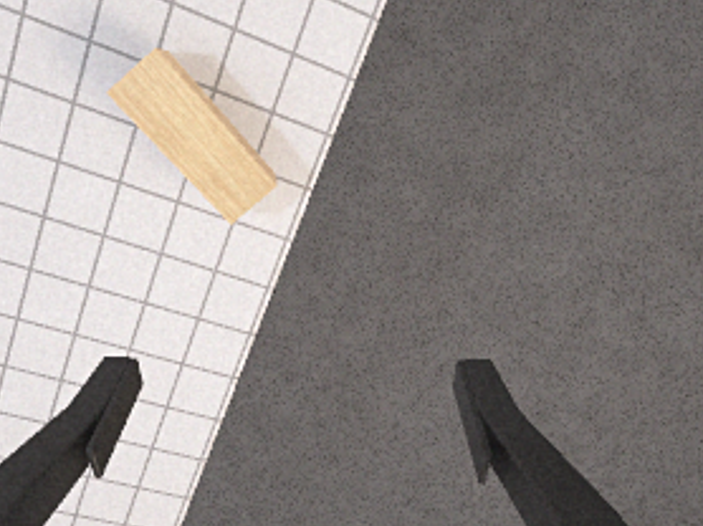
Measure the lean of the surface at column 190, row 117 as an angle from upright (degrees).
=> approximately 89 deg
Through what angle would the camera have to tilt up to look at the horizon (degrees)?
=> approximately 68 deg
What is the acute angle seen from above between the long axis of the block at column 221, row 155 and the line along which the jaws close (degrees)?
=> approximately 51 deg
